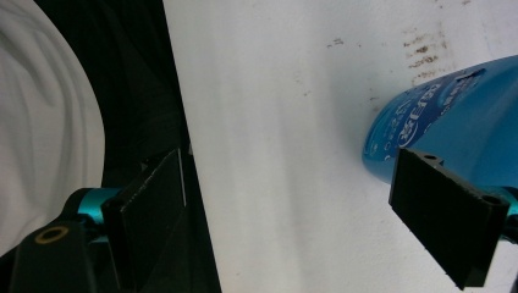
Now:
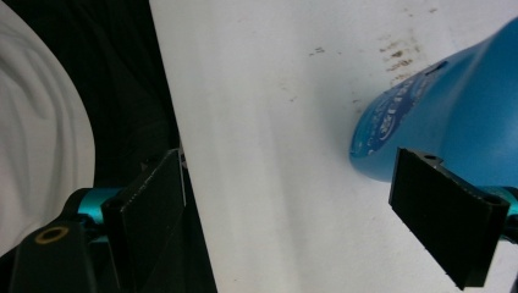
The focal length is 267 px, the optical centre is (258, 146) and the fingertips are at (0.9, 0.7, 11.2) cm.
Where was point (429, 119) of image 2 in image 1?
[459, 135]
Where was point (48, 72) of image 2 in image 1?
[57, 55]
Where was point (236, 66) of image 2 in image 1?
[249, 55]
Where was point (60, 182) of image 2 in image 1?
[68, 172]
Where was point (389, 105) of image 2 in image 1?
[411, 109]
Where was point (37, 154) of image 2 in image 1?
[44, 143]
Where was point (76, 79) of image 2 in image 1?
[86, 63]
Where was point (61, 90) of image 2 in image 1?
[71, 75]
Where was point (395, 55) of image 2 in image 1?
[419, 50]
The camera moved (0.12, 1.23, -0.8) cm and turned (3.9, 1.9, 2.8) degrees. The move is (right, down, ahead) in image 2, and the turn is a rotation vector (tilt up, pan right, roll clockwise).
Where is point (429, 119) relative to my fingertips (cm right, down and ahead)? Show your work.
In image 1: (459, 135)
Lens distortion: small
With the camera's turn undone = (459, 135) rotated by (-3.9, -1.9, -2.8) degrees = (445, 144)
Disparity in y = 144 - 119 = 25 px
Pixels from centre = 144 - 146 = -2 px
Depth = (focal length * move down - pixels from centre * move ahead) / disparity = (267 * 1.23 - (-2) * (-0.8)) / 25 = (328.41 - 1.6) / 25 = 326.81 / 25 = 13.1 cm
Right of the camera = (x - centre x) * depth / focal length = (429 - 258) * 13.1 / 267 = 8.4 cm
Down from the camera = (y - centre y) * depth / focal length = (119 - 146) * 13.1 / 267 = -1.3 cm
Offset = (right, down, depth) - fingertips = (8.4, -1.3, 13.1) - (0.9, 0.7, 11.2) = (7.5, -2.0, 1.9) cm
Between the fingers? no
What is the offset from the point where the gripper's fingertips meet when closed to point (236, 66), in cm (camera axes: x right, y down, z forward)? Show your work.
In image 1: (249, 55)
Lens distortion: small
With the camera's turn undone = (249, 55) rotated by (-3.9, -1.9, -2.8) degrees = (236, 75)
Disparity in y = 75 - 66 = 9 px, too small to triangulate
Estimated depth: about 27.8 cm
Right of the camera = (x - centre x) * depth / focal length = (236 - 258) * 27.8 / 267 = -2.3 cm
Down from the camera = (y - centre y) * depth / focal length = (66 - 146) * 27.8 / 267 = -8.3 cm
Offset = (right, down, depth) - fingertips = (-2.3, -8.3, 27.8) - (0.9, 0.7, 11.2) = (-3.2, -9.0, 16.6) cm
Between the fingers? no
